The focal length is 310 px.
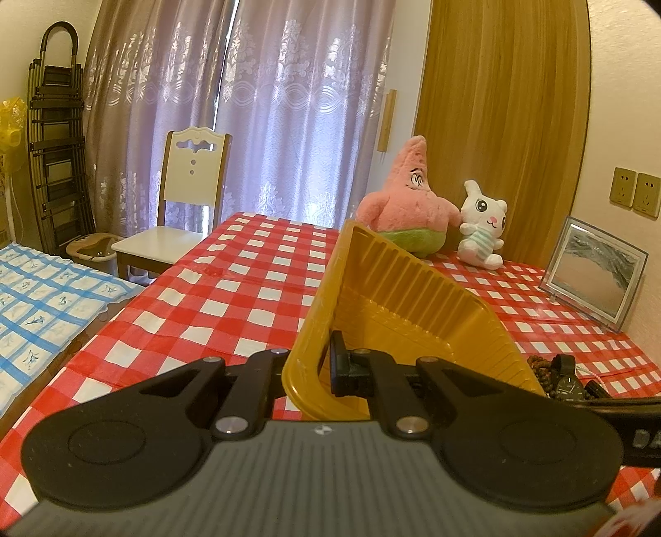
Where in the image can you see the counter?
(256, 264)

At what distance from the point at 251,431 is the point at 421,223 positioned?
0.548 metres

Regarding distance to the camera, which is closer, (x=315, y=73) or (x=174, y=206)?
(x=315, y=73)

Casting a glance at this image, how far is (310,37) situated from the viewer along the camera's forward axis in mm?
1241

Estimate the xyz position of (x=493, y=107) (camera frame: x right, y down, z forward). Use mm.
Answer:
(398, -357, 572)

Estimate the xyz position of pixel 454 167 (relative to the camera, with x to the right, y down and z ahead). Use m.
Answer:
(0.300, -0.214, 0.631)

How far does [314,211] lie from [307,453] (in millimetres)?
1538

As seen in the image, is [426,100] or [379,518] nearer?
[379,518]

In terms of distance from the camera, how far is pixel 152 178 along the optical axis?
1.490 m

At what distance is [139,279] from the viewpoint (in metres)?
1.271

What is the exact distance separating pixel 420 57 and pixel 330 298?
0.686m

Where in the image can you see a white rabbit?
(481, 227)

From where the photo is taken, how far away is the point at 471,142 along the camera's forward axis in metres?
0.608

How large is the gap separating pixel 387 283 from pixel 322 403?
0.261 meters

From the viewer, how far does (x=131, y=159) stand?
146.4cm

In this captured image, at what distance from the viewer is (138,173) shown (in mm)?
1491

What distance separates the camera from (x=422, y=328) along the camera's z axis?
34.6cm

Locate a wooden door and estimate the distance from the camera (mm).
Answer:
[504, 124], 583 mm

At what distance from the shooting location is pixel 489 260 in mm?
588

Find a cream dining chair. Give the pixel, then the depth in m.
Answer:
(190, 187), 1.419 m

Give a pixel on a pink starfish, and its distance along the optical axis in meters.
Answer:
(407, 206), 0.551 meters

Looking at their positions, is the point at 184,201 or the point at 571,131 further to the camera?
the point at 184,201
